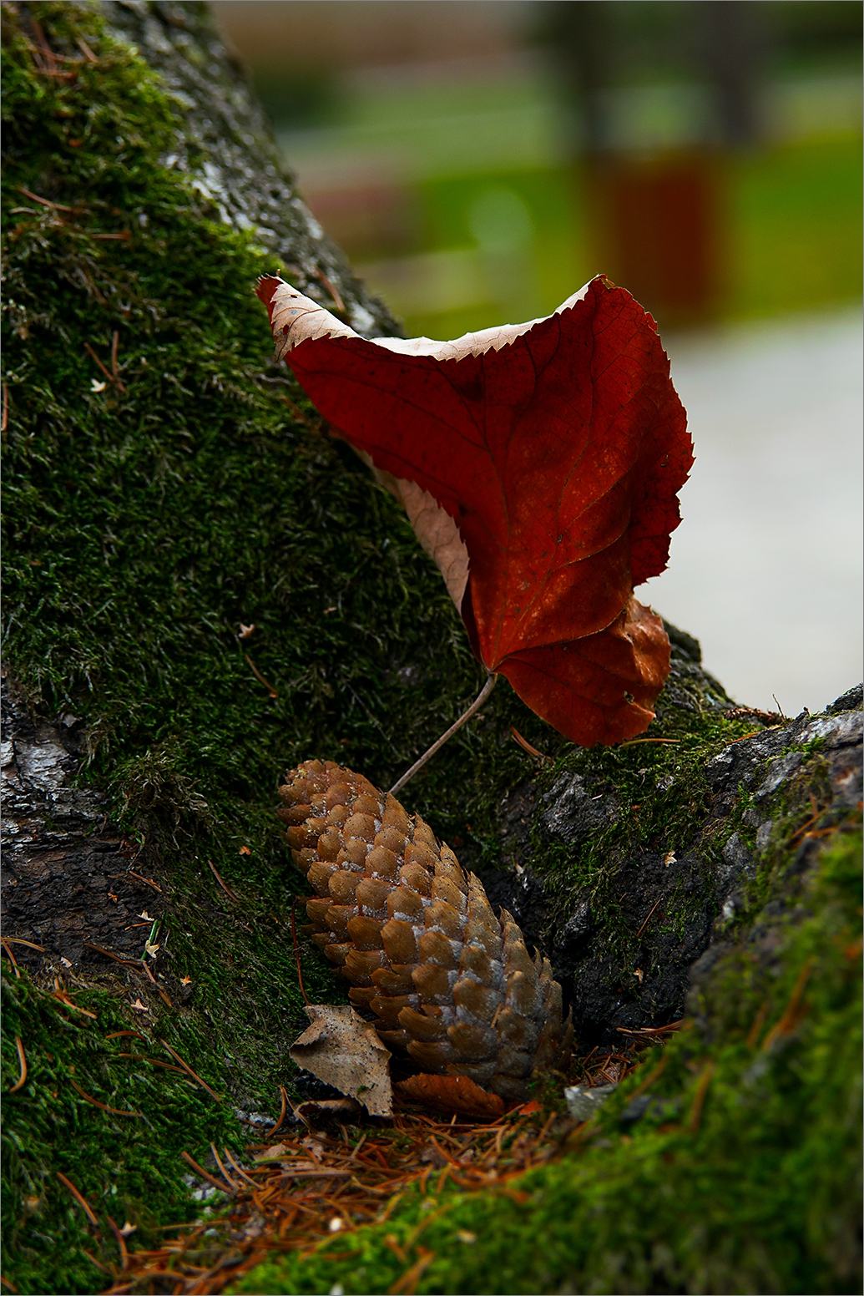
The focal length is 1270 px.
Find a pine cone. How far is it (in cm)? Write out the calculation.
Location: (420, 934)
Edge pixels: (290, 772), (531, 1075)
Span in pixels = sqrt((531 - 290)^2 + (1075 - 772)^2) = 387 px
Actual span: about 9.5 cm
Distance from the camera = focal length * actual span / span in pixels = 1270 * 9.5 / 387 = 31.2 cm
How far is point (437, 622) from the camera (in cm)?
39.5
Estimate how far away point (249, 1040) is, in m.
0.32
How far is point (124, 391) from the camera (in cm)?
40.3
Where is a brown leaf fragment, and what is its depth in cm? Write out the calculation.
Location: (346, 1056)
Edge pixels: (305, 1009), (391, 1113)
Span in pixels = sqrt((391 - 305)^2 + (1113 - 1009)^2) = 135 px
Actual span: about 3.3 cm
Distance from the camera = focal length * actual span / span in pixels = 1270 * 3.3 / 135 = 31.0 cm
